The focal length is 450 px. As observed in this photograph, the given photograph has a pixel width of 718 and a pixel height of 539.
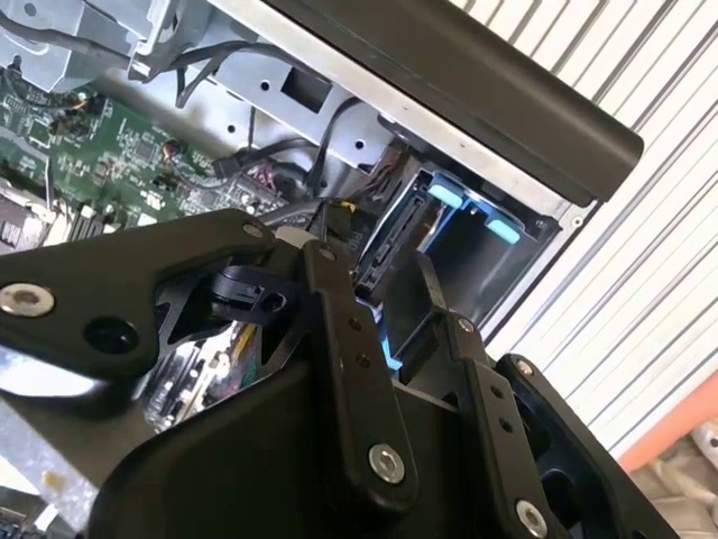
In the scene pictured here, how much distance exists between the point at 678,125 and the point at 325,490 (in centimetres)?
39.0

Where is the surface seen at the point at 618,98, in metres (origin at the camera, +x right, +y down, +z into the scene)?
(0.194, -0.127, 0.327)

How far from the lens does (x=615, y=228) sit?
0.363 meters

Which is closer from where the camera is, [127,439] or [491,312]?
[127,439]

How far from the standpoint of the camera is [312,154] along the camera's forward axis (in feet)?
1.116

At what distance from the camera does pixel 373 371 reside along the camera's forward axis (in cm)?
8.0

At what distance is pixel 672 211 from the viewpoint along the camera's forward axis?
35.5 cm

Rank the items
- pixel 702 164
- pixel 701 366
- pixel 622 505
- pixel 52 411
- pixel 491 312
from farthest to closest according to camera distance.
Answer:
pixel 701 366, pixel 702 164, pixel 491 312, pixel 622 505, pixel 52 411

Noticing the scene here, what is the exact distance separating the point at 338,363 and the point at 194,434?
2.6 cm

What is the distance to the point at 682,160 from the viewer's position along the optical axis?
340 millimetres

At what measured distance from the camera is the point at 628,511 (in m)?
0.081

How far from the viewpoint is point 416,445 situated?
79mm

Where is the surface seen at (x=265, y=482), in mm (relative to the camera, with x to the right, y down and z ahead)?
(-13, 30, 62)

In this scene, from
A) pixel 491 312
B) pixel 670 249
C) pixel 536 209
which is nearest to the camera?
pixel 536 209

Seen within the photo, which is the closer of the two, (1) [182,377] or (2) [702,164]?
(2) [702,164]

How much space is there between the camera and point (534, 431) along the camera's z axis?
0.102m

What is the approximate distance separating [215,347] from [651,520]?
0.359 m

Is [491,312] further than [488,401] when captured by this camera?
Yes

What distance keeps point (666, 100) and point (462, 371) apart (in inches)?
13.39

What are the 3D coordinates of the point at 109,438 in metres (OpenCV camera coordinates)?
(-0.035, 0.024, 0.062)

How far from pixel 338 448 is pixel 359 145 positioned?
0.212 metres

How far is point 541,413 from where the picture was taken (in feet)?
0.337

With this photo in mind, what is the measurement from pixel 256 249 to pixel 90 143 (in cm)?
30.8
